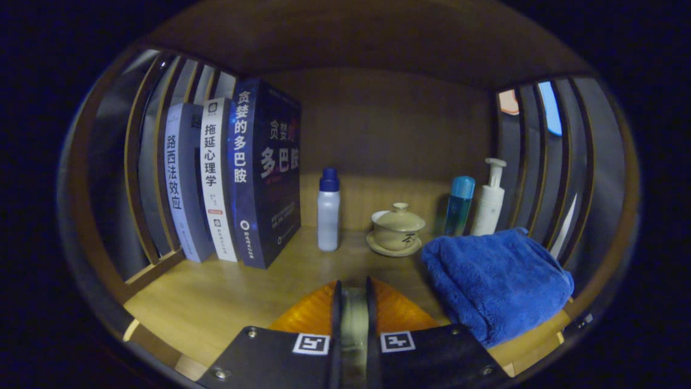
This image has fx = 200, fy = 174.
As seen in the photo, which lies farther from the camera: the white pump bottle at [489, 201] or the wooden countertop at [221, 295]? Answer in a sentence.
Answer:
The white pump bottle is further away.
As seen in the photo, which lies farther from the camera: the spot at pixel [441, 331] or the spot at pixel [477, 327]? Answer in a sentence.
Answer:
The spot at pixel [477, 327] is further away.
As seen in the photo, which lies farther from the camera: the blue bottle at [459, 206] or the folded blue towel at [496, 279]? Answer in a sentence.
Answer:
The blue bottle is further away.
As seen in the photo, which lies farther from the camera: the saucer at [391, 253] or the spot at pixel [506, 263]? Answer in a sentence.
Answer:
The saucer at [391, 253] is further away.
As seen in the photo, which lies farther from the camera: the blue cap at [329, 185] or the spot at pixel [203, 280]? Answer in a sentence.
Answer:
The blue cap at [329, 185] is further away.
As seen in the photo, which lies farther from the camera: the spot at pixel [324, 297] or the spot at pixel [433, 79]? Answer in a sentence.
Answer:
The spot at pixel [433, 79] is further away.
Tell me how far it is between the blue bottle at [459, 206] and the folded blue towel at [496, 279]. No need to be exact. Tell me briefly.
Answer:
Around 170 millimetres.
